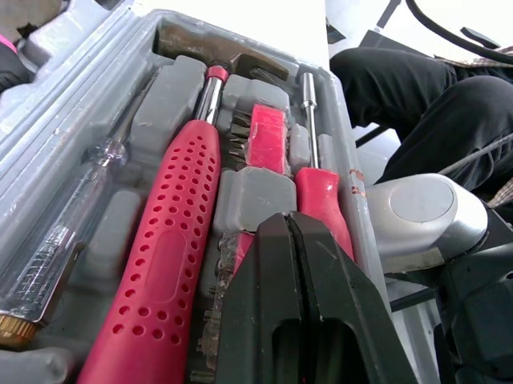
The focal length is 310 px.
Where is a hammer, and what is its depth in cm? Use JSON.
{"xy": [212, 50], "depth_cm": 16.9}
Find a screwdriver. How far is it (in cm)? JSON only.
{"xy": [316, 183], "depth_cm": 12.6}
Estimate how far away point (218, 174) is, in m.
0.12
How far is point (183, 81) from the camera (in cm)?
14.5
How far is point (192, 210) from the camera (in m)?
0.10
